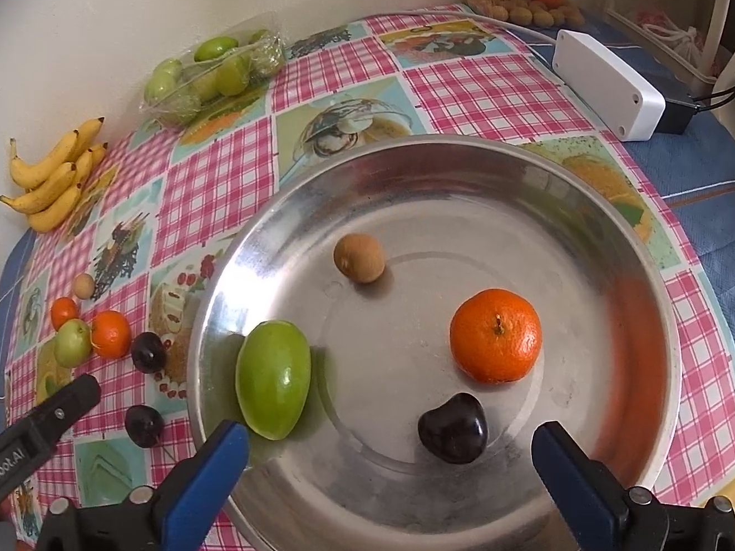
Input: Out of the green fruit at (274, 355) and the brown fruit at (358, 254), which is bigger in real life?
Output: the green fruit
Input: Against the metal plate at (385, 528), is the green fruit at (274, 355) positioned right or left in this shot?
Output: left
Input: Relative to the brown fruit at (358, 254), is the metal plate at (385, 528) up or down in the image?
Output: down
Input: In terms of the image's left and right, which way does the green fruit at (274, 355) go to reach the dark plum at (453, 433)?
Output: right
Input: Where the dark plum at (453, 433) currently is, that's where the brown fruit at (358, 254) should go; what's the move in the camera's left/right, up/down and forward/back directions? In centimetres, please.
Output: right by 4.1 centimeters, down by 7.7 centimeters, back by 3.8 centimeters
Input: The brown fruit at (358, 254) remains still. In the picture, must the green fruit at (274, 355) travel down or up to get to it?
Output: up
